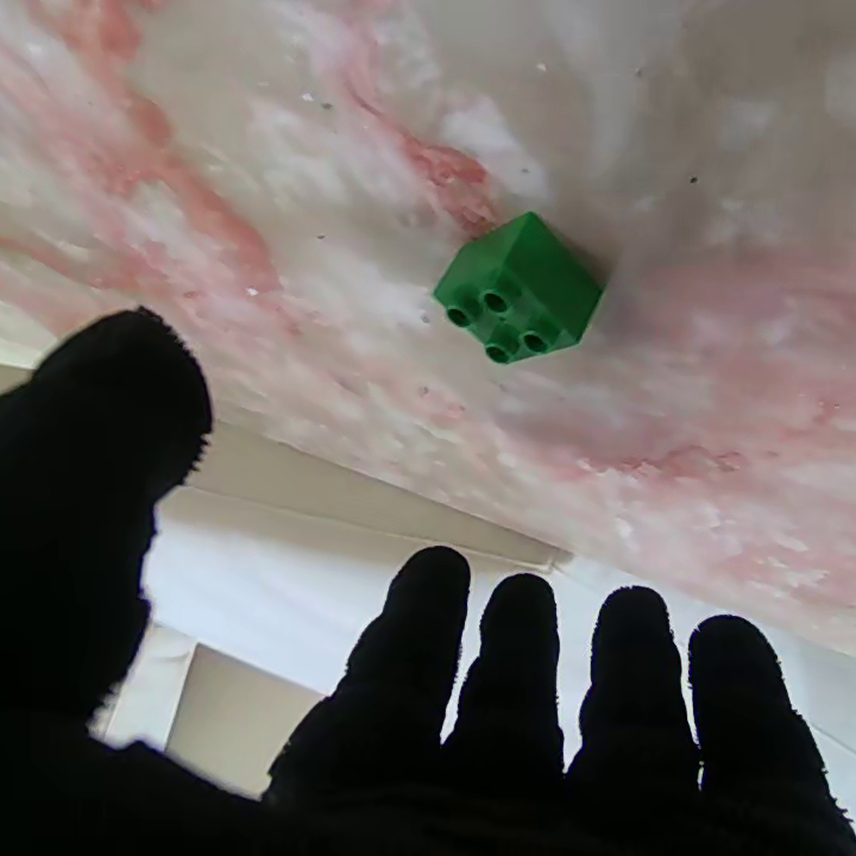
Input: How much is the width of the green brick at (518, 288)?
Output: 1.8 inches
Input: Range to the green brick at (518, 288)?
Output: 7.1 inches
